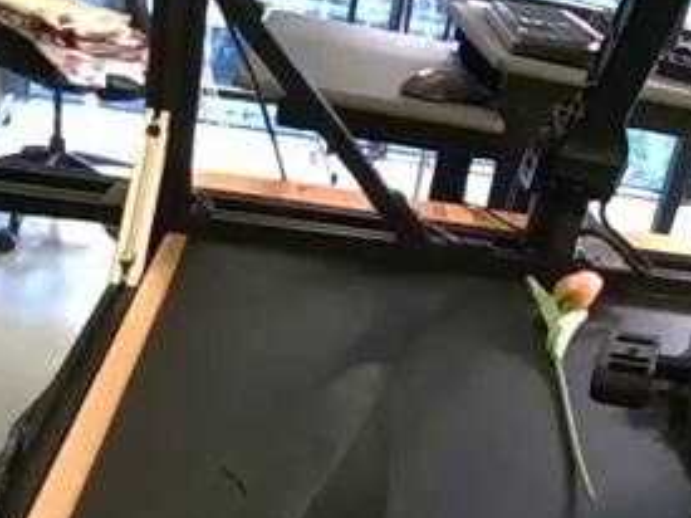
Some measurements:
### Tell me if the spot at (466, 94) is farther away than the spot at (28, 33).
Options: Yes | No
No

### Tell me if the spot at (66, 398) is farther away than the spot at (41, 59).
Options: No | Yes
No

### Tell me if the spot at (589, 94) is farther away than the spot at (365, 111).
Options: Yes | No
No

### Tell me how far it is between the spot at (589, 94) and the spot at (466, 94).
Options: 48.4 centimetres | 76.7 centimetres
48.4 centimetres

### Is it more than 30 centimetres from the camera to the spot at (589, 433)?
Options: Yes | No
Yes

